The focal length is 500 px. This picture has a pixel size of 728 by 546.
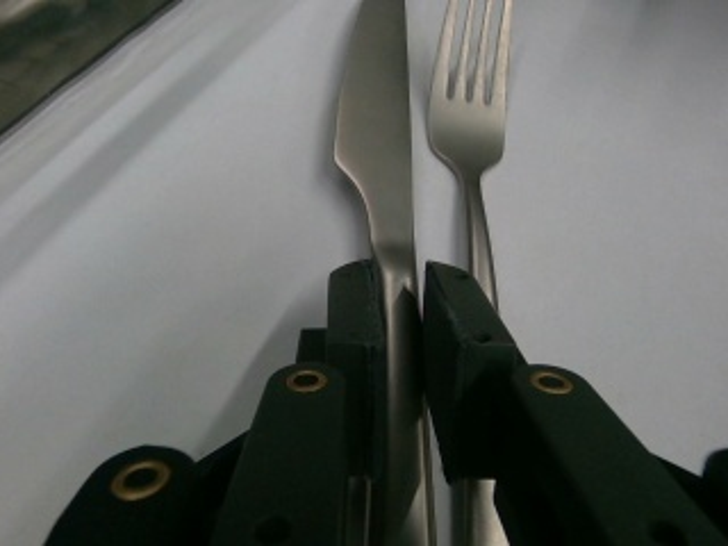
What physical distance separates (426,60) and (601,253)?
8.4cm

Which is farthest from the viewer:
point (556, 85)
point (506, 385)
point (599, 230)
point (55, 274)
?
point (556, 85)

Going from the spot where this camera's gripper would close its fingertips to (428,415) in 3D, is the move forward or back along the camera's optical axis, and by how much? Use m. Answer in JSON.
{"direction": "back", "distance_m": 0.025}

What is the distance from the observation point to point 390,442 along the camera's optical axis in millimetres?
85

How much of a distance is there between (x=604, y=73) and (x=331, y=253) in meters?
0.123

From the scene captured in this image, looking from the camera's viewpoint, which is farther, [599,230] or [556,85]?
[556,85]

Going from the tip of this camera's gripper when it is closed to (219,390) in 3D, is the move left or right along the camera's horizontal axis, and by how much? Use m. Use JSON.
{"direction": "left", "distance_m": 0.038}

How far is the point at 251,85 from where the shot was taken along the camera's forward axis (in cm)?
14.9

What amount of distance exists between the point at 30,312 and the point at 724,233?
0.183 metres

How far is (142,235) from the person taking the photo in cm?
12.0

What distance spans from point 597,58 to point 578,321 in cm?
10.8

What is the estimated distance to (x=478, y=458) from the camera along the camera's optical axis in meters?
0.074

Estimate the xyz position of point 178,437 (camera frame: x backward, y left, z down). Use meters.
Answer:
(-0.099, 0.038, 0.033)

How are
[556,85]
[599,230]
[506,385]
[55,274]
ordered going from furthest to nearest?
[556,85] > [599,230] > [55,274] > [506,385]

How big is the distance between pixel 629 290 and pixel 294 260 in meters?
0.087

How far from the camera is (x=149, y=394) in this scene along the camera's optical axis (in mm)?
102

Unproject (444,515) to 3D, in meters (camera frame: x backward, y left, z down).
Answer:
(-0.084, -0.014, 0.041)

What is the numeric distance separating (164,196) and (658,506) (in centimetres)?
12.0

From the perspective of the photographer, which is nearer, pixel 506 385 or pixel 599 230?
pixel 506 385

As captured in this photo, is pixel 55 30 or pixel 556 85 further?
pixel 556 85

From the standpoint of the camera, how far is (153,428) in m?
0.099

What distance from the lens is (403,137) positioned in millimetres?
132

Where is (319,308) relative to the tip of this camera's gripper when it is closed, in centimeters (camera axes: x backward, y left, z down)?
(-0.3, 1.8, 0.1)

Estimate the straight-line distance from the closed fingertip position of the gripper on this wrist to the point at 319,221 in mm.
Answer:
32

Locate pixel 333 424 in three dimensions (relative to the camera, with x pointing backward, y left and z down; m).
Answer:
(-0.057, 0.004, 0.017)

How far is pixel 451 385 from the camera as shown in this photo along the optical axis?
0.242 feet

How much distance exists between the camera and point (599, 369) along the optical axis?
0.386ft
